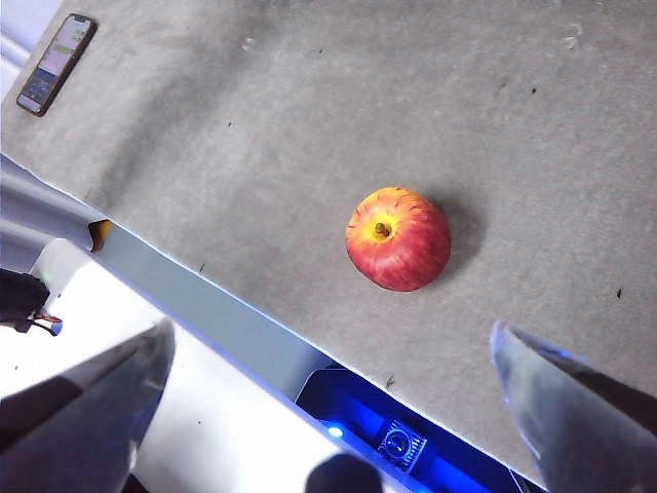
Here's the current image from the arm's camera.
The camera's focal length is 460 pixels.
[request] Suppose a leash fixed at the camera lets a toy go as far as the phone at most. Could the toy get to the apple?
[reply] Yes
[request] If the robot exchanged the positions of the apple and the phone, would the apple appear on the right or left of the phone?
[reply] Left
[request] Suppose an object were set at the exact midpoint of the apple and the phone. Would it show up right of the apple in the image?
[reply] No
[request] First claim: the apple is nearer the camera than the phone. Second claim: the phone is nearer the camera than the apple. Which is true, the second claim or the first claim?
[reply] The first claim
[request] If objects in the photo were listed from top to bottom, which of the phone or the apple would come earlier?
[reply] The phone
